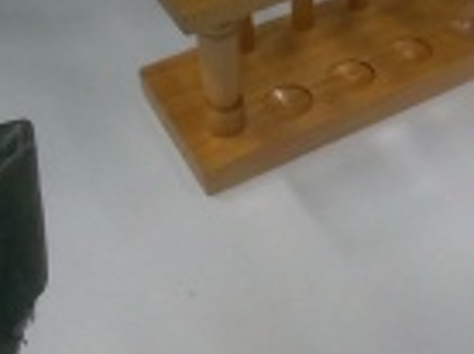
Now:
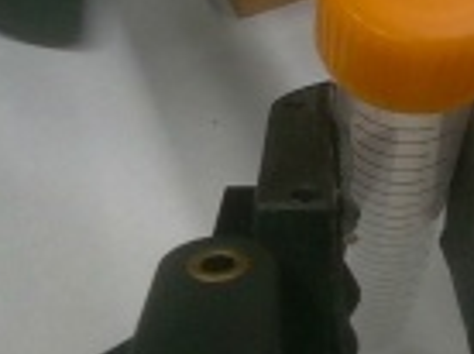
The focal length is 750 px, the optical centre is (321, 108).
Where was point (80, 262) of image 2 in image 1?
out of view
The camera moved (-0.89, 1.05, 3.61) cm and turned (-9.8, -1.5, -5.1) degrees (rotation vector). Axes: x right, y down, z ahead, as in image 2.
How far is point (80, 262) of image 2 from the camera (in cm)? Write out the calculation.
Match in image 1: out of view, so can't triangulate
Estimated depth: about 19.9 cm
